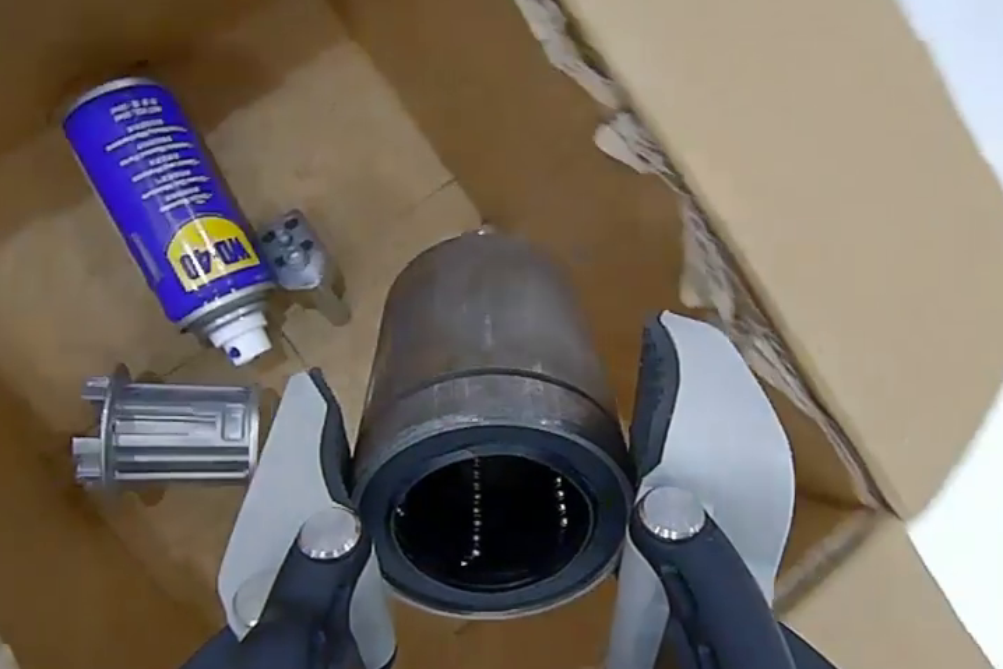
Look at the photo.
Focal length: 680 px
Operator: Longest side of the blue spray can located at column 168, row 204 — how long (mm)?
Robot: Estimated 120 mm.
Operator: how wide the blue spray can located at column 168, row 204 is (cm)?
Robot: About 4 cm, judging by the image.
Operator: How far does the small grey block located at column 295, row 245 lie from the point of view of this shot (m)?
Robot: Around 0.30 m.
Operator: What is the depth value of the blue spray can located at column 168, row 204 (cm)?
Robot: Looks like 26 cm.
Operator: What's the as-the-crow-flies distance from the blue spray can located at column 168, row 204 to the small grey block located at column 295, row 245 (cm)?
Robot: Straight line: 5 cm.
